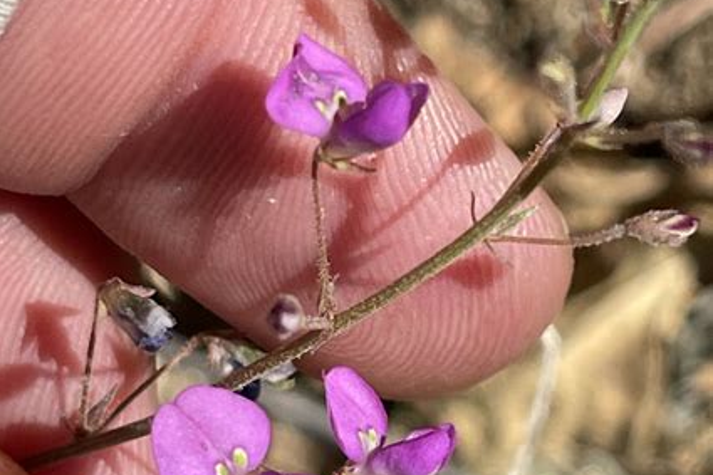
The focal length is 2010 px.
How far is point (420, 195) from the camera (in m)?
0.133
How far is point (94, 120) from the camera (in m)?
0.135
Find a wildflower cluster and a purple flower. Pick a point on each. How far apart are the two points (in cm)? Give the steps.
Wildflower cluster: at (242, 440), depth ≈ 11.8 cm
Purple flower: at (225, 455), depth ≈ 11.8 cm
Offset in the image plane ≈ 0.1 cm
Depth offset = 11.8 - 11.8 = 0.0 cm
Straight-line distance = √(offset in the image plane² + depth offset²) = √(0.1² + 0.0²) = 0.1 cm
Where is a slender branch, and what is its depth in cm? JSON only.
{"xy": [411, 276], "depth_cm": 11.2}
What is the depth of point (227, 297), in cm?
14.0
